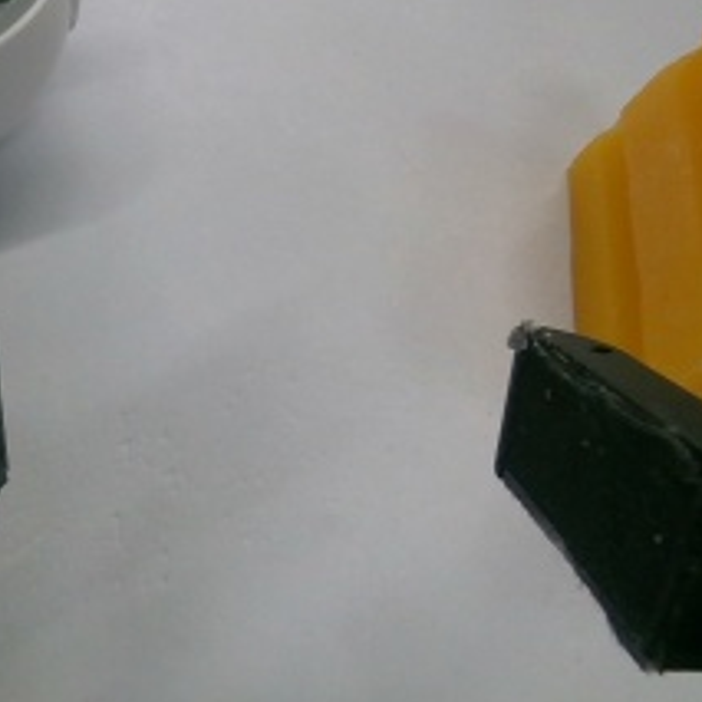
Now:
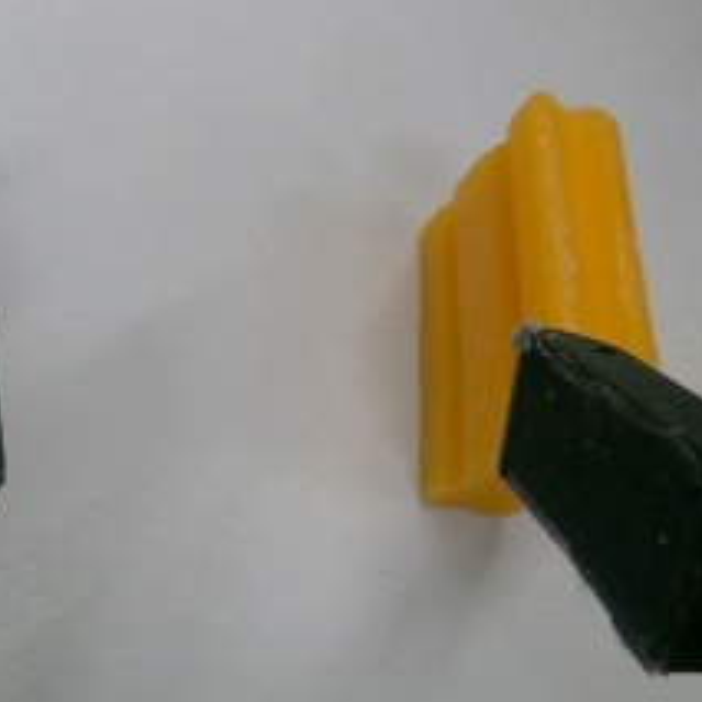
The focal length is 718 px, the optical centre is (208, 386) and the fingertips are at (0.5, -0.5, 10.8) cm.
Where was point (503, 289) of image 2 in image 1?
out of view
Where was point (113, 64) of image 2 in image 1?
out of view
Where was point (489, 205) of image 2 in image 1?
[679, 112]
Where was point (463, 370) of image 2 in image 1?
[640, 292]
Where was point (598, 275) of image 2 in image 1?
out of view
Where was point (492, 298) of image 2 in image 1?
[688, 209]
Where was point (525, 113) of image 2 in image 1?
out of view
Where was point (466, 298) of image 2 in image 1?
[645, 215]
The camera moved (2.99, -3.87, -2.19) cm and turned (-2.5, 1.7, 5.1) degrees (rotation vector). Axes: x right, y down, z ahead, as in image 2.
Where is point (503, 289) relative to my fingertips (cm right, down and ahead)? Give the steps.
In image 1: out of view, so can't triangulate
Estimated depth: about 19.9 cm
Right of the camera = (x - centre x) * depth / focal length = (503 - 208) * 19.9 / 718 = 8.2 cm
Down from the camera = (y - centre y) * depth / focal length = (289 - 386) * 19.9 / 718 = -2.7 cm
From the fingertips = (right, down, depth) - fingertips = (8.2, -2.7, 19.9) - (0.5, -0.5, 10.8) = (7.7, -2.2, 9.1) cm
Would closing now pinch that exact spot? no
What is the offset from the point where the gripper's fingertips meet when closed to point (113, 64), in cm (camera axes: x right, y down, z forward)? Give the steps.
In image 1: out of view, so can't triangulate
Estimated depth: about 26.7 cm
Right of the camera = (x - centre x) * depth / focal length = (113 - 208) * 26.7 / 718 = -3.5 cm
Down from the camera = (y - centre y) * depth / focal length = (64 - 386) * 26.7 / 718 = -12.0 cm
From the fingertips = (right, down, depth) - fingertips = (-3.5, -12.0, 26.7) - (0.5, -0.5, 10.8) = (-4.0, -11.5, 15.9) cm
Would closing now pinch that exact spot? no
